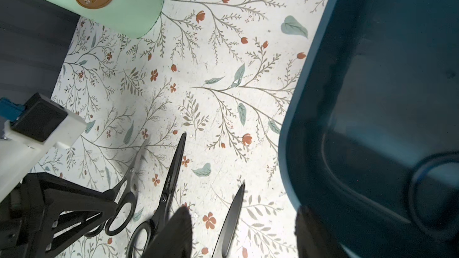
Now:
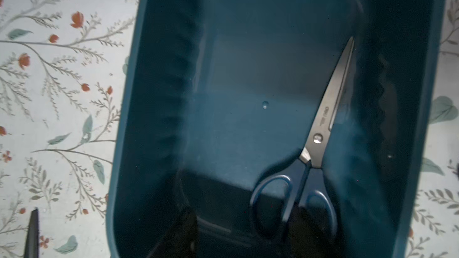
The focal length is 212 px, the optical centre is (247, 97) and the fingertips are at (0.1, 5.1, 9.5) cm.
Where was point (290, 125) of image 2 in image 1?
out of view
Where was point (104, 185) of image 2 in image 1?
[244, 127]
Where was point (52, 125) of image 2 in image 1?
[211, 68]
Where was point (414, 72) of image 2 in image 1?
out of view
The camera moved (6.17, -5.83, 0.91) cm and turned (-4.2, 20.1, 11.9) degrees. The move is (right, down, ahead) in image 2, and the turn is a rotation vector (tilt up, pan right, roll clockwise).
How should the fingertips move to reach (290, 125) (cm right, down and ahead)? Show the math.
In image 1: out of view, so can't triangulate
Depth by eye ≈ 17.7 cm
Right of the camera ≈ 3.6 cm
Down from the camera ≈ 2.1 cm
Offset = (right, down, depth) - fingertips = (3.6, 2.1, 17.7) - (0.1, 5.1, 9.5) = (3.5, -3.0, 8.2) cm
Would the fingertips close on that exact spot? no
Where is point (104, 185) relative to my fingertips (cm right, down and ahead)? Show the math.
In image 1: (244, 127)
Lens distortion: small
Without the rotation = (244, 127) rotated by (4.2, -20.1, -11.9) degrees = (172, 121)
Disparity in x = 172 - 104 = 68 px
Pixels from centre = 172 - 247 = -75 px
Depth = (focal length · move right - pixels from centre · move ahead) / disparity = (212 · 6.17 - (-75) · 0.91) / 68 = (1308.04 - (-68.25)) / 68 = 1376.29 / 68 = 20.2 cm
Right of the camera ≈ -13.5 cm
Down from the camera ≈ 7.9 cm
Offset = (right, down, depth) - fingertips = (-13.5, 7.9, 20.2) - (0.1, 5.1, 9.5) = (-13.6, 2.8, 10.7) cm
Would the fingertips close on that exact spot? no
